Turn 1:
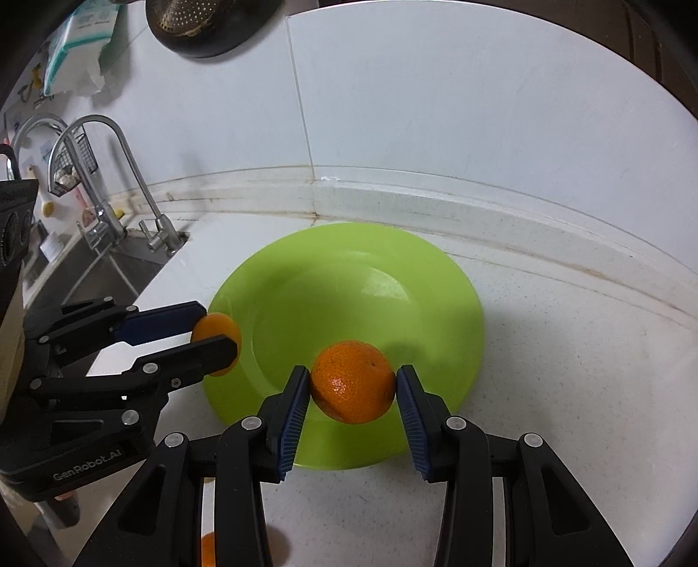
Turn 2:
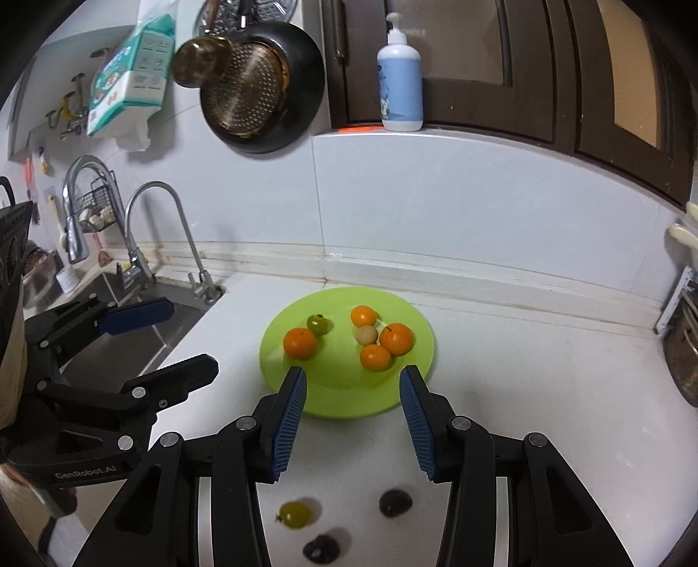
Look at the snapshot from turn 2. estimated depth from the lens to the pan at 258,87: 26 cm
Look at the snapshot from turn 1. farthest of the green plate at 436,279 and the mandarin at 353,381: the green plate
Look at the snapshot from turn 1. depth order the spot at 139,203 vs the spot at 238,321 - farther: the spot at 139,203
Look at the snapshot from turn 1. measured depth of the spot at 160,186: 38 cm
